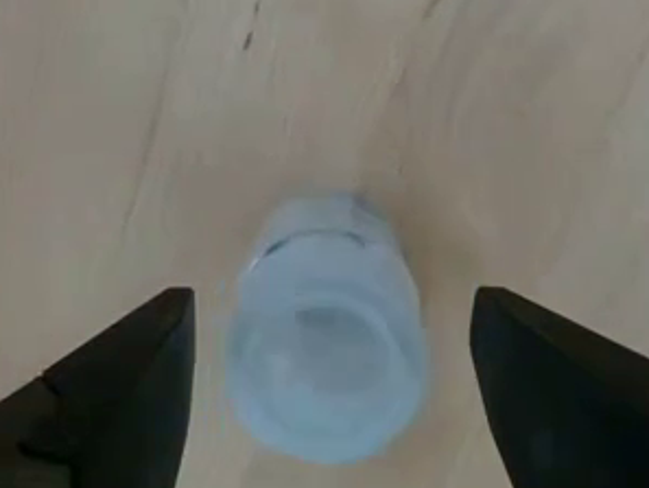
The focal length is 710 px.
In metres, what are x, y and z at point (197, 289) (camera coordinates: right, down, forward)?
(-0.031, 0.011, 0.169)

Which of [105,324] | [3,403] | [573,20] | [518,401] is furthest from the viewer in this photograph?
[105,324]

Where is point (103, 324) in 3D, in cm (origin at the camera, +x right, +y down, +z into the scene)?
(-5.5, 2.0, 17.2)

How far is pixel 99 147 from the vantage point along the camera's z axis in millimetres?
161

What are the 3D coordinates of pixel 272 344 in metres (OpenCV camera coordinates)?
(-0.008, 0.015, 0.107)

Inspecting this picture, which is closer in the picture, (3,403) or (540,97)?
(3,403)

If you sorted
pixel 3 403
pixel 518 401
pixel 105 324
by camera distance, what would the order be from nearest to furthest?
pixel 3 403 → pixel 518 401 → pixel 105 324

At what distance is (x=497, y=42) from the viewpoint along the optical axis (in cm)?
15.3

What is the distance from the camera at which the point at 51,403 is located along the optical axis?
6.8cm

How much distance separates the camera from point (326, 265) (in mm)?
112

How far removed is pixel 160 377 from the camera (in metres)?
0.093

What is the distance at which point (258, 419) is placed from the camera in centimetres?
10.7

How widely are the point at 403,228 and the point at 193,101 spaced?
5.6 cm

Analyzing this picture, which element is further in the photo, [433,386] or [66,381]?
[433,386]

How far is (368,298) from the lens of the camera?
107mm

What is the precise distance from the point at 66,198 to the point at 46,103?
2.3cm

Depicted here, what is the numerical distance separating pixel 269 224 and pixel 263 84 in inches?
1.26

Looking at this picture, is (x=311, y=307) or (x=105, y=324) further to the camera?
(x=105, y=324)

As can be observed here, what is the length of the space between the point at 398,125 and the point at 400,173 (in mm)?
11

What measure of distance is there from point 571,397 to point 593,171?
0.298ft

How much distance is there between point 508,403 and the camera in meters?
0.097

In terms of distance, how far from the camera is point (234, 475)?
0.597 feet
